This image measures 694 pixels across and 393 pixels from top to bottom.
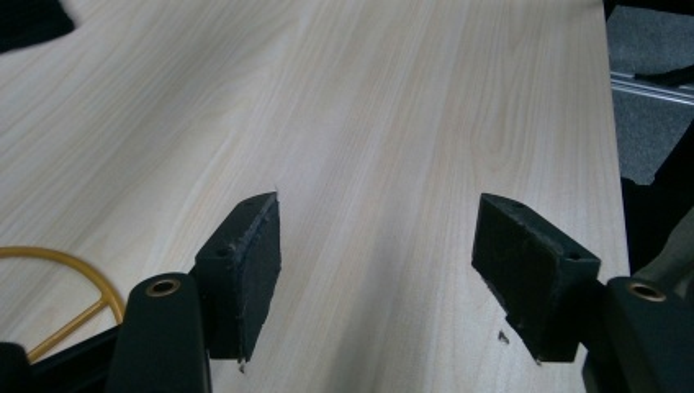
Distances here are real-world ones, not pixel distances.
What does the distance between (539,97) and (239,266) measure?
239 mm

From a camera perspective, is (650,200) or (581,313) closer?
(581,313)

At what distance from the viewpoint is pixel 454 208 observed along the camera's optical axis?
7.61 inches

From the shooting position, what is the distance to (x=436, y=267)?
6.93 inches

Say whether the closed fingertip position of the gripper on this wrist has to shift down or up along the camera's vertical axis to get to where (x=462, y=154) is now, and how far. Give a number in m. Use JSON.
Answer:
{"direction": "up", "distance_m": 0.033}

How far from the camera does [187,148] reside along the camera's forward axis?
0.217 m

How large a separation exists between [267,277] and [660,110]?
5.010 feet

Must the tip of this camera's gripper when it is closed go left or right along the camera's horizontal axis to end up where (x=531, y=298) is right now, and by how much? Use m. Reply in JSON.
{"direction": "right", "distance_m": 0.031}

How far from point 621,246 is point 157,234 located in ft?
0.789

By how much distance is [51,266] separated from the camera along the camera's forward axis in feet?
0.580

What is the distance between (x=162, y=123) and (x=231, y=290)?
0.196 meters

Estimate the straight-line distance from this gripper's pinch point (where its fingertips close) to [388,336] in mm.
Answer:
72

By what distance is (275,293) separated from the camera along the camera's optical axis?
16.9cm

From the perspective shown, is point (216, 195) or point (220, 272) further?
point (216, 195)

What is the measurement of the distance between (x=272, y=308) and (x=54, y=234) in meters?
0.126

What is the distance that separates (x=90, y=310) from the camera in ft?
0.538

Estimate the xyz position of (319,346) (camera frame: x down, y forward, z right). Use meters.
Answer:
(0.066, 0.157, -0.012)

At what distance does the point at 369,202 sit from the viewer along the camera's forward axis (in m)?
0.196

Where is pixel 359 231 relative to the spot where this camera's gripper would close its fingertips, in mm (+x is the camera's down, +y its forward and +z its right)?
(11, 73, -3)

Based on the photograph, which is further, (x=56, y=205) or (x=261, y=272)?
(x=56, y=205)

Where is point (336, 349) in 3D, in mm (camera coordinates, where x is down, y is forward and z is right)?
(67, 156, -5)

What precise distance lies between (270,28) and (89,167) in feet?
0.539

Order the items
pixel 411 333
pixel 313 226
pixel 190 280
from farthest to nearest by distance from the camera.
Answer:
pixel 313 226
pixel 411 333
pixel 190 280

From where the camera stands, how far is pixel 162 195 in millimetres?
199

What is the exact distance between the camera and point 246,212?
0.088 meters

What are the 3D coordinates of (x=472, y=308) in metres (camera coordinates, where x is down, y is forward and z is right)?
(0.052, 0.165, 0.058)

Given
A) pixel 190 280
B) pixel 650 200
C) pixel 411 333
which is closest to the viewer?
pixel 190 280
